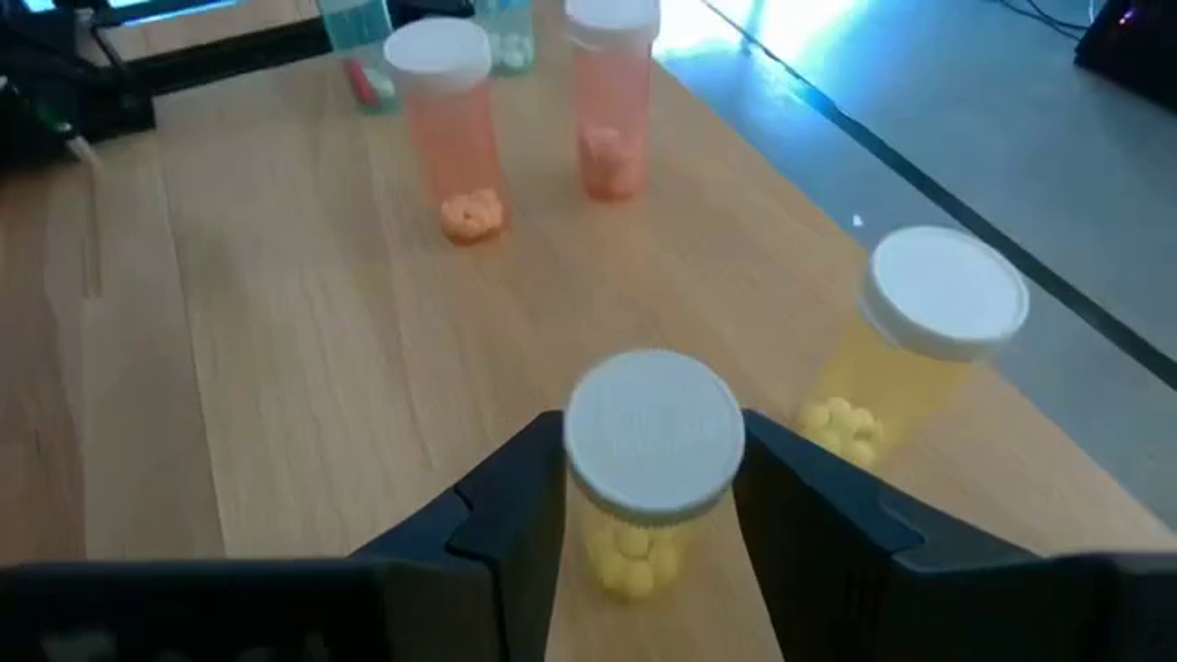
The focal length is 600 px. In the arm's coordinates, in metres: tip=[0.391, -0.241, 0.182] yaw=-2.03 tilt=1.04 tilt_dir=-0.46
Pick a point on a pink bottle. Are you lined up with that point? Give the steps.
Pink bottle: at (438, 48)
Spot straight below the gripper: (657, 432)
Error right in the image ≈ -0.051 m
Error up in the image ≈ 0.093 m
Image right, in the arm's axes = (cos(yaw), sin(yaw)) = (cos(-2.03), sin(-2.03)) = (-0.443, -0.896)
Image up, in the arm's axes = (-sin(yaw), cos(yaw)) = (0.896, -0.443)
Move = error right × image right + error up × image up = -0.051 × (-0.443, -0.896) + 0.093 × (0.896, -0.443) = (0.106, 0.004) m
Goal = tip + move = (0.391, -0.241) + (0.106, 0.004) = (0.497, -0.237) m
Length of the move = √(0.106² + 0.004²) = 0.106 m
Lined up (within 0.02 m)? 0.106 ≥ 0.02, so no
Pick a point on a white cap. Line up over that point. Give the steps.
White cap: at (946, 296)
Spot straight below the gripper: (657, 432)
Error right in the image ≈ 0.047 m
Error up in the image ≈ 0.013 m
Image right, in the arm's axes = (cos(yaw), sin(yaw)) = (cos(-2.03), sin(-2.03)) = (-0.443, -0.896)
Image up, in the arm's axes = (-sin(yaw), cos(yaw)) = (0.896, -0.443)
Move = error right × image right + error up × image up = 0.047 × (-0.443, -0.896) + 0.013 × (0.896, -0.443) = (-0.009, -0.048) m
Goal = tip + move = (0.391, -0.241) + (-0.009, -0.048) = (0.382, -0.289) m
Length of the move = √((-0.009)² + (-0.048)²) = 0.049 m
Lined up before the move (within 0.02 m)? 0.049 ≥ 0.02, so no
